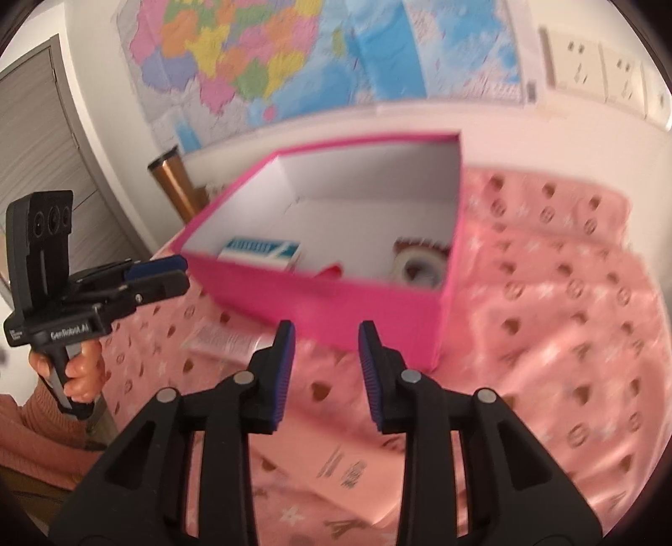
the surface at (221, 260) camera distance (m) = 0.202
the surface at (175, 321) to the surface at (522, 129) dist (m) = 0.544
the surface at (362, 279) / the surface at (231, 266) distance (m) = 0.141
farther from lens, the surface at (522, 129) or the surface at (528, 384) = surface at (522, 129)
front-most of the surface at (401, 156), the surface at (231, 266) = surface at (231, 266)
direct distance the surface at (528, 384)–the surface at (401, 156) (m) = 0.295
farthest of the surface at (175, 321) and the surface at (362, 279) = surface at (175, 321)
